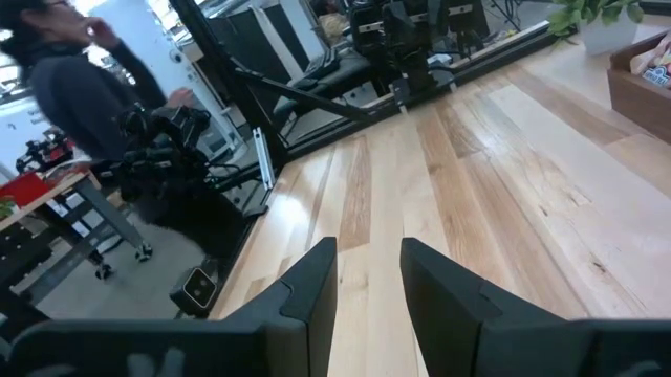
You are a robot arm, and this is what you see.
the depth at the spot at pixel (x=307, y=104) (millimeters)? 747
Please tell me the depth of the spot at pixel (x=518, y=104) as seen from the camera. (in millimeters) 513
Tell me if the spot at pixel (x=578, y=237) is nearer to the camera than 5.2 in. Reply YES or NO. NO
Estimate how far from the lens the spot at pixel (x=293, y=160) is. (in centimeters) 81.6
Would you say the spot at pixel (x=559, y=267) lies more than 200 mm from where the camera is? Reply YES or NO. YES
